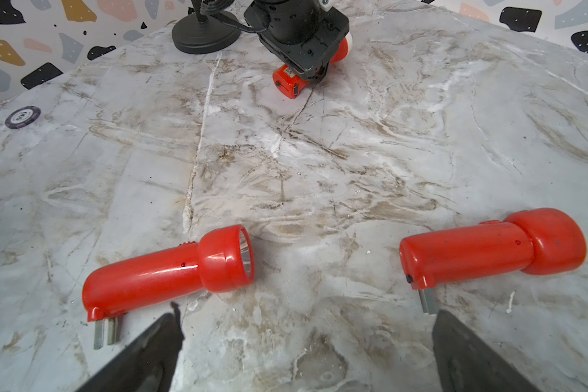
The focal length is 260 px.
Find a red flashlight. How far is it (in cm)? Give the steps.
Position in the image: (536, 242)
Edge pixels: (407, 279), (578, 225)
Size in pixels = √((578 − 407)² + (279 − 225)²) = 179 px
Real size ≈ 12.5 cm
Depth = focal length × real size / size in pixels = 260 × 12.5 / 179 = 18.2 cm
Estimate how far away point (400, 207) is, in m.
0.251
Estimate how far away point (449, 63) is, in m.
0.376
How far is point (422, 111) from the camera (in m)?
0.324
